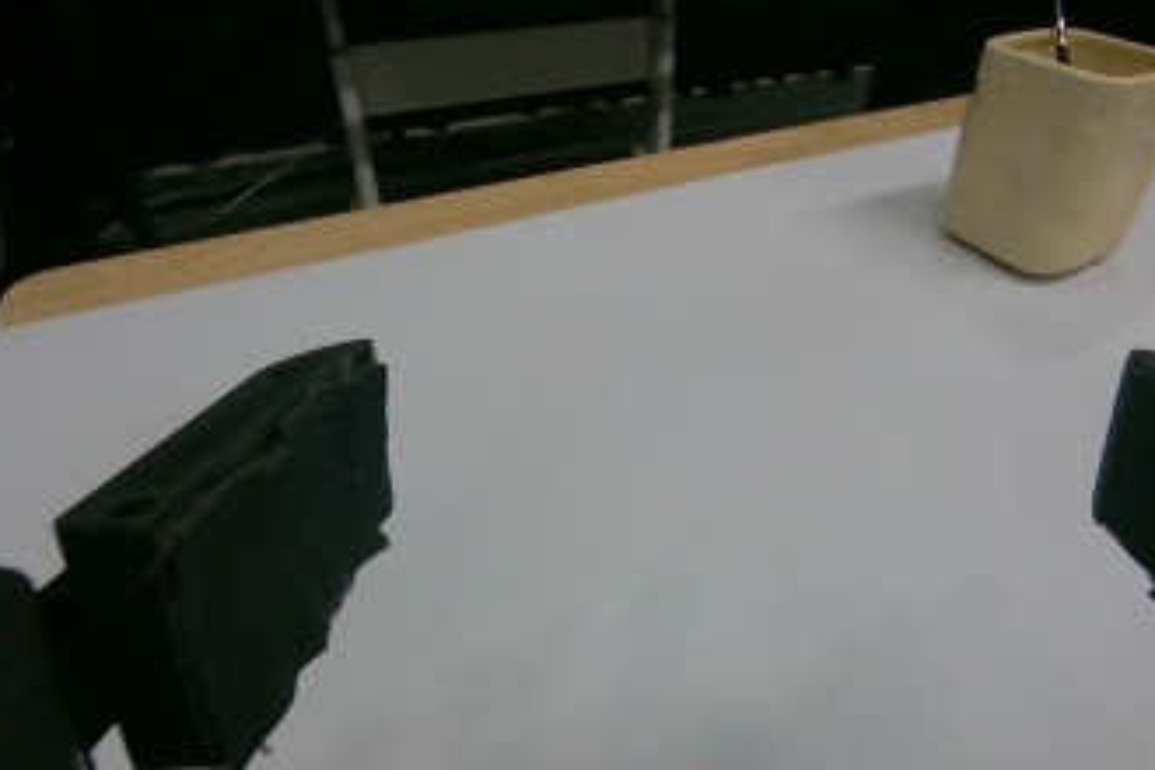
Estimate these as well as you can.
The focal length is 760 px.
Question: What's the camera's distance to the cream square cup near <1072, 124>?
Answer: 36.4 centimetres

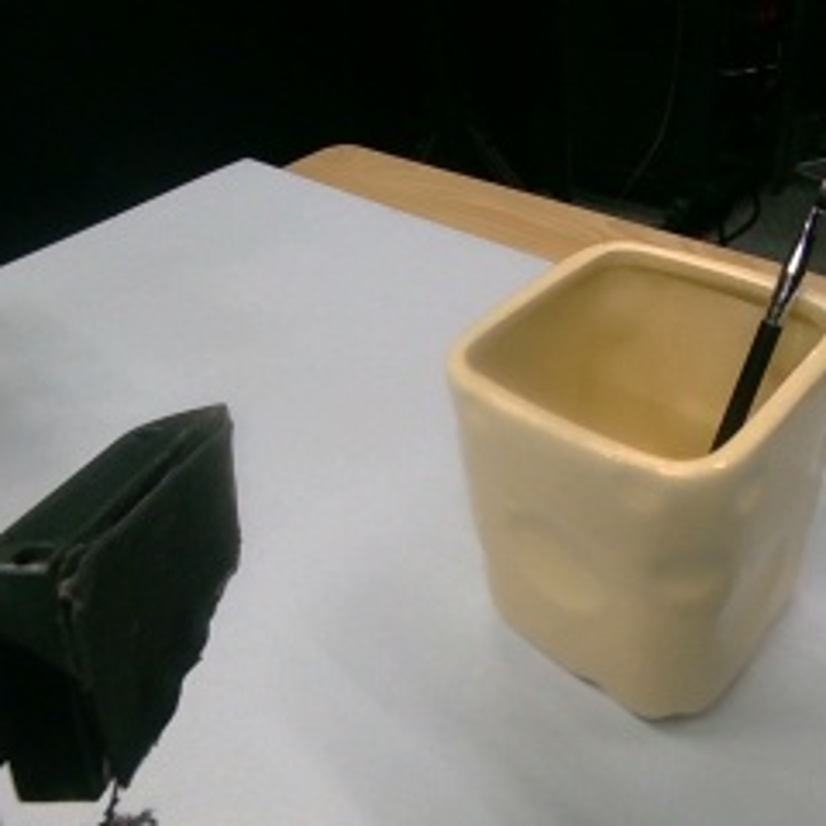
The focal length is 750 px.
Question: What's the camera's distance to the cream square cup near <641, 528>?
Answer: 16.4 centimetres

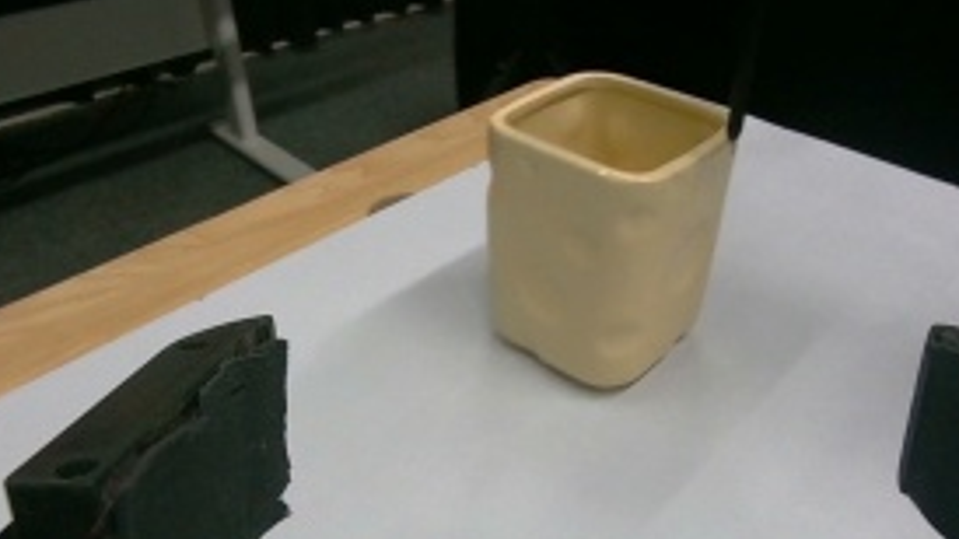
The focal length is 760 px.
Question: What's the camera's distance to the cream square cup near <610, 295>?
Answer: 30.4 centimetres

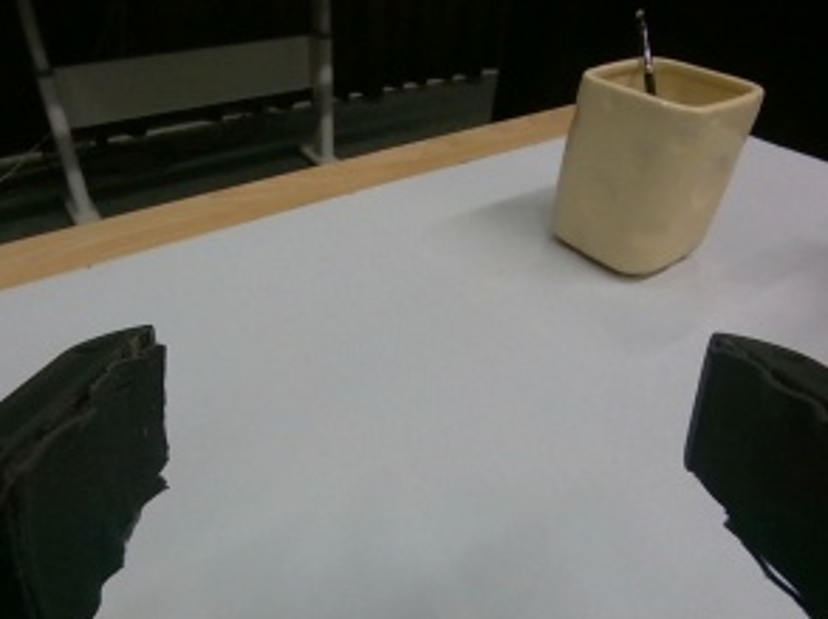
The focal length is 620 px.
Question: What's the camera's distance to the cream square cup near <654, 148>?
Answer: 34.0 centimetres

